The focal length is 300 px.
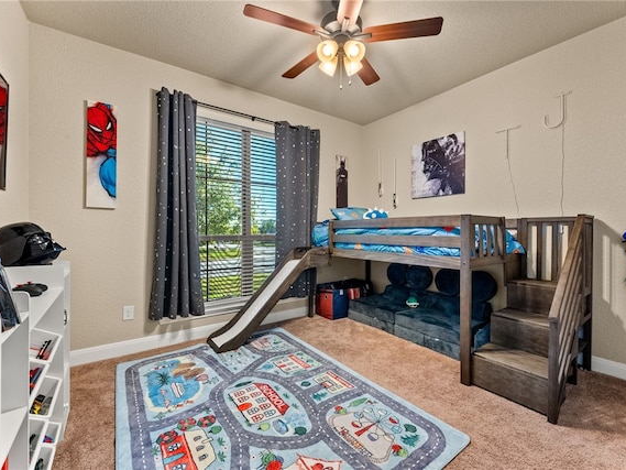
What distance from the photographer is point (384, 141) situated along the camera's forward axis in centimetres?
383

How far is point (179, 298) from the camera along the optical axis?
106 inches

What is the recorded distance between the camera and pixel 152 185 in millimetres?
2662

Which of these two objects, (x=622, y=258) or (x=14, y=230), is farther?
(x=622, y=258)

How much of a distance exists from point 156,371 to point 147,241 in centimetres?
109

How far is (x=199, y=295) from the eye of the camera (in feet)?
9.02

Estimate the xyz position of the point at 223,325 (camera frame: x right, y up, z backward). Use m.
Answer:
(-0.90, -0.92, -3.07)

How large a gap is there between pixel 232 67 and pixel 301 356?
102 inches

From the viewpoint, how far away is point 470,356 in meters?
1.99

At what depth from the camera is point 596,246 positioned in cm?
218

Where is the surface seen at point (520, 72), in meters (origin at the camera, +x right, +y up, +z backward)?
(1.80, 1.41, -2.55)

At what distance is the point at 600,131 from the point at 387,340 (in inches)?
91.7

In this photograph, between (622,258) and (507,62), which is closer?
(622,258)

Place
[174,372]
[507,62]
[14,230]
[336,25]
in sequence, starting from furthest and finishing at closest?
[507,62] > [174,372] > [336,25] > [14,230]

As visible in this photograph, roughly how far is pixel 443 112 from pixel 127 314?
3605mm

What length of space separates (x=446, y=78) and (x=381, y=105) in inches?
30.8

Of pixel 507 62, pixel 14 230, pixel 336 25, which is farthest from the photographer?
pixel 507 62

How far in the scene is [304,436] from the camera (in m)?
1.51

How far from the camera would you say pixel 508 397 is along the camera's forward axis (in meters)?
1.80

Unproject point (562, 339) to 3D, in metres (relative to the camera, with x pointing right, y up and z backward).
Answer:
(1.42, -0.59, -1.67)

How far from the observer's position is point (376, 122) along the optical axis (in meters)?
3.94

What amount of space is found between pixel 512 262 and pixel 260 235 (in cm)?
242
